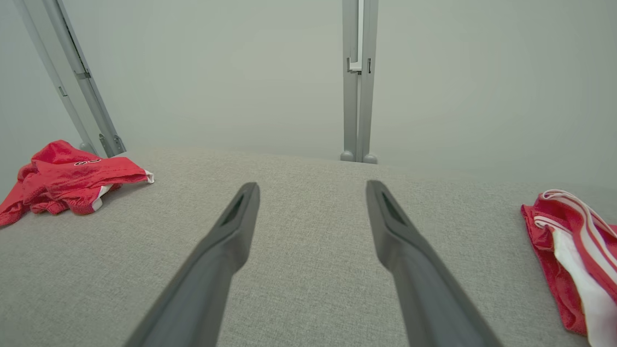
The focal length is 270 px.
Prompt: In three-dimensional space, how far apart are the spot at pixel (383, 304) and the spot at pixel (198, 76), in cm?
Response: 84.5 cm

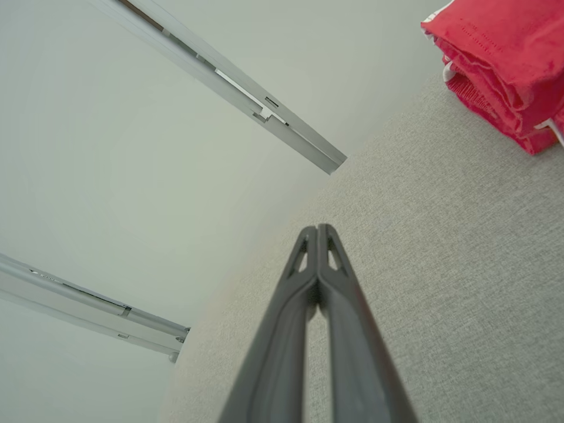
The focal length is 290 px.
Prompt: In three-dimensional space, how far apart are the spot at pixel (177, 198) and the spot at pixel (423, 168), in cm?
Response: 77.4 cm

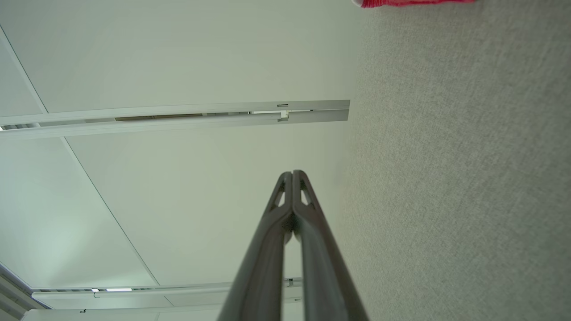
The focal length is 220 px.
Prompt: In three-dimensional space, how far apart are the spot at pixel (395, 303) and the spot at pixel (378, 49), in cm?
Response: 30.8 cm

